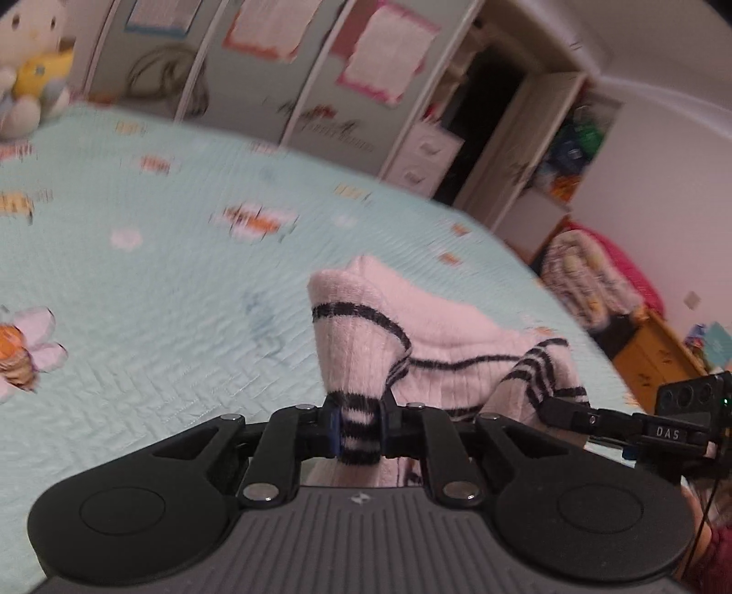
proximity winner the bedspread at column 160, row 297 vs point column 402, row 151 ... the bedspread at column 160, row 297
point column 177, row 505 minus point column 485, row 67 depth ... -10.0 feet
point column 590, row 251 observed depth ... 4.8 feet
